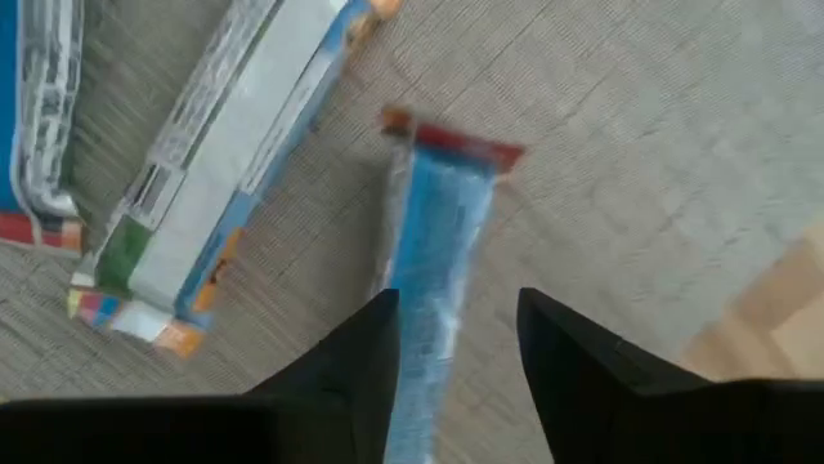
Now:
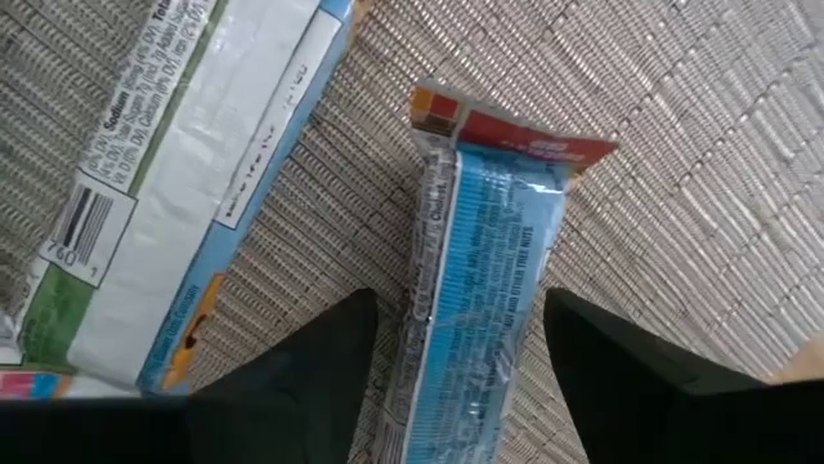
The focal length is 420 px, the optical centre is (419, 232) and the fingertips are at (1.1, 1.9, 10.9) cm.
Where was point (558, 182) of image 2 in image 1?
[486, 176]
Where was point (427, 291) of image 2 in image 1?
[388, 251]
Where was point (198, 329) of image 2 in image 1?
[220, 270]
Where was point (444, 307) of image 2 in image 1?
[398, 261]
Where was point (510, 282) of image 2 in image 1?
[449, 246]
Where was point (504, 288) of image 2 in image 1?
[444, 250]
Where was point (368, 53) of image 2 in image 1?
[354, 80]
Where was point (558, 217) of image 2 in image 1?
[487, 202]
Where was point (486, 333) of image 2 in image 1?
[431, 284]
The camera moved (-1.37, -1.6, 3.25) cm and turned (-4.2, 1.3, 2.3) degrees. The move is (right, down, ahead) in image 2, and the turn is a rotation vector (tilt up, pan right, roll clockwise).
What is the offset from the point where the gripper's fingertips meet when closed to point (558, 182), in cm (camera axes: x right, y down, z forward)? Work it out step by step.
In image 1: (486, 176)
Lens distortion: small
With the camera's turn undone = (486, 176) rotated by (4.2, -1.3, -2.3) degrees = (474, 142)
Parallax in x = 474 - 558 = -84 px
Pixels from centre = 474 - 419 = 55 px
Depth = (focal length × move right - pixels from centre × move ahead) / parallax = (420 × (-1.37) - 55 × 3.25) / (-84) = (-575.4 - 178.75) / (-84) = -754.15 / (-84) = 9.0 cm
Right of the camera = (x - centre x) × depth / focal length = (558 - 419) × 9.0 / 420 = 3.0 cm
Down from the camera = (y - centre y) × depth / focal length = (182 - 232) × 9.0 / 420 = -1.1 cm
Offset = (right, down, depth) - fingertips = (3.0, -1.1, 9.0) - (1.1, 1.9, 10.9) = (1.9, -3.0, -1.9) cm
Between the fingers? no
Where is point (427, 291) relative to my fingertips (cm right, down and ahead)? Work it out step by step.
In image 1: (388, 251)
Lens distortion: small
With the camera's turn undone = (388, 251) rotated by (4.2, -1.3, -2.3) degrees = (379, 222)
Parallax in y = 222 - 291 = -69 px
Pixels from centre = 222 - 232 = -10 px
Depth = (focal length × move down - pixels from centre × move ahead) / parallax = (420 × (-1.6) - (-10) × 3.25) / (-69) = (-672 - (-32.5)) / (-69) = -639.5 / (-69) = 9.3 cm
Right of the camera = (x - centre x) × depth / focal length = (427 - 419) × 9.3 / 420 = 0.2 cm
Down from the camera = (y - centre y) × depth / focal length = (291 - 232) × 9.3 / 420 = 1.3 cm
Offset = (right, down, depth) - fingertips = (0.2, 1.3, 9.3) - (1.1, 1.9, 10.9) = (-0.9, -0.6, -1.6) cm
Between the fingers? maybe
